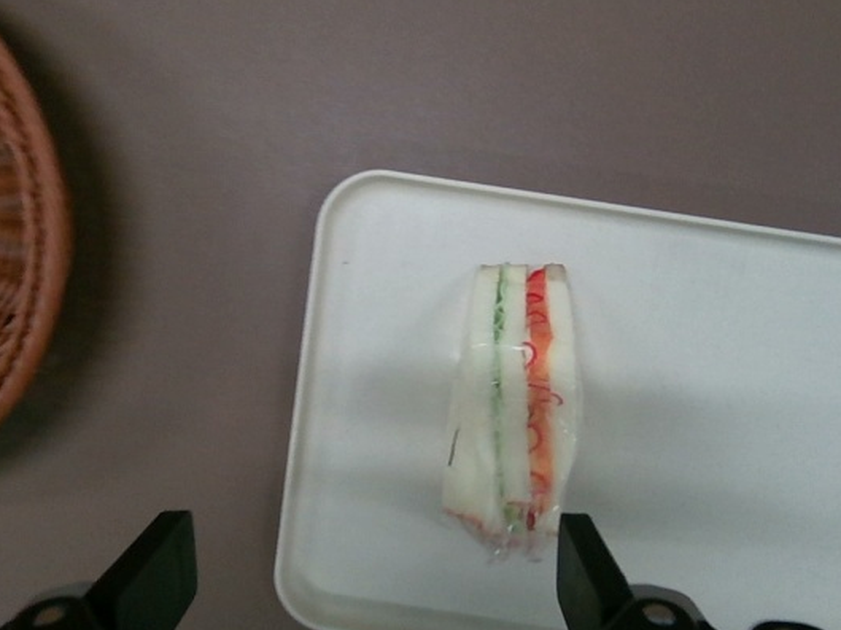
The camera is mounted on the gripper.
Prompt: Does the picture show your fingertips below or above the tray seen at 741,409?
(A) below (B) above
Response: A

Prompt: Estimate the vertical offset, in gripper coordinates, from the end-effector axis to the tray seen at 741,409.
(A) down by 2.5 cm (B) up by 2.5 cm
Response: A

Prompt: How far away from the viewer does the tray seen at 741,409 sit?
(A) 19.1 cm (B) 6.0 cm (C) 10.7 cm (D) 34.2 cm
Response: D

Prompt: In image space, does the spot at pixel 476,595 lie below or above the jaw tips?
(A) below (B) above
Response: A

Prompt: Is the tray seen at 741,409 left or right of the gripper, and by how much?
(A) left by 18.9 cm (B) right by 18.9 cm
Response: B

